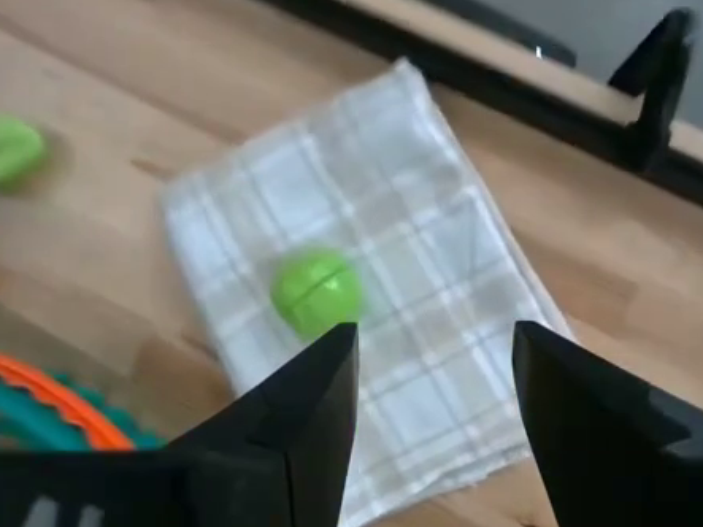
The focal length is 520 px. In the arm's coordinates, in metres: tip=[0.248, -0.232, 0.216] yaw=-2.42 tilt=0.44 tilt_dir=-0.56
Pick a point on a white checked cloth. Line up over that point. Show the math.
White checked cloth: at (357, 183)
Where the gripper would land: (457, 305)
Offset right in the image ~ -0.060 m
Offset up in the image ~ 0.076 m
Image right, in the arm's axes = (cos(yaw), sin(yaw)) = (cos(-2.42), sin(-2.42)) = (-0.751, -0.661)
Image up, in the arm's axes = (-sin(yaw), cos(yaw)) = (0.661, -0.751)
Move = offset right * image right + offset up * image up = -0.060 * (-0.751, -0.661) + 0.076 * (0.661, -0.751) = (0.095, -0.017) m
Target = tip + move = (0.248, -0.232) + (0.095, -0.017) = (0.343, -0.249) m
Distance to move = sqrt(0.095**2 + (-0.017)**2) = 0.097 m
Lined up to begin with (within 0.02 m)? 0.097 >= 0.02, so no
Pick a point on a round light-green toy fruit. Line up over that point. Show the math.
Round light-green toy fruit: at (315, 291)
Where the gripper would land: (457, 305)
Offset right in the image ~ -0.078 m
Offset up in the image ~ 0.008 m
Image right, in the arm's axes = (cos(yaw), sin(yaw)) = (cos(-2.42), sin(-2.42)) = (-0.751, -0.661)
Image up, in the arm's axes = (-sin(yaw), cos(yaw)) = (0.661, -0.751)
Move = offset right * image right + offset up * image up = -0.078 * (-0.751, -0.661) + 0.008 * (0.661, -0.751) = (0.064, 0.046) m
Target = tip + move = (0.248, -0.232) + (0.064, 0.046) = (0.312, -0.186) m
Distance to move = sqrt(0.064**2 + 0.046**2) = 0.079 m
Lined up to begin with (within 0.02 m)? 0.079 >= 0.02, so no
